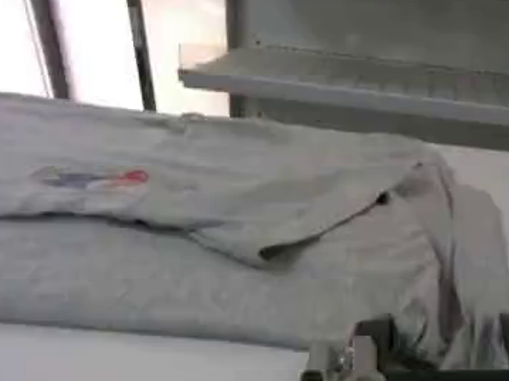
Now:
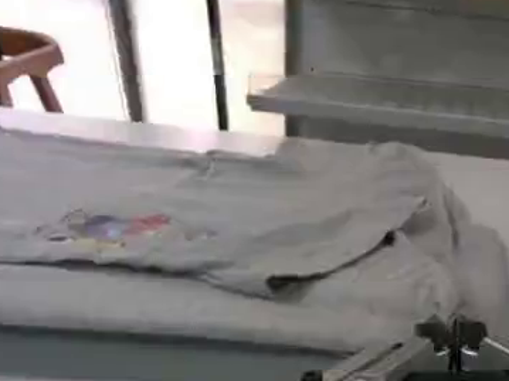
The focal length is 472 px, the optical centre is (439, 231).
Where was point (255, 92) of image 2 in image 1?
[189, 67]
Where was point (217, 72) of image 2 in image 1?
[139, 45]
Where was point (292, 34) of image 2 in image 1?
[235, 2]
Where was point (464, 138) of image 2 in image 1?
[426, 121]
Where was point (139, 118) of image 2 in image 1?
[64, 95]
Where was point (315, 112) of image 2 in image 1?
[262, 91]
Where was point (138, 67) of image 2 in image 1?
[60, 37]
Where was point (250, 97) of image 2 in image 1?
[182, 72]
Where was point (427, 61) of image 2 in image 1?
[385, 37]
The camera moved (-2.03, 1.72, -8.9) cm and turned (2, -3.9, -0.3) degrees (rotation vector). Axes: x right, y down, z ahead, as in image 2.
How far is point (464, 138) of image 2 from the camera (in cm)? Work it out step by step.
Same point in image 1: (426, 121)
Lens distortion: small
Corrected for the turn = (426, 121) rotated by (-2, 3.9, 0.3) degrees = (459, 138)
Parallax in x = 459 − 464 = -5 px, too small to triangulate
Depth ≈ 145.2 cm
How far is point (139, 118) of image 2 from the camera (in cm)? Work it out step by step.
Same point in image 1: (64, 95)
Lens distortion: too large to triangulate
Depth ≈ 178.4 cm
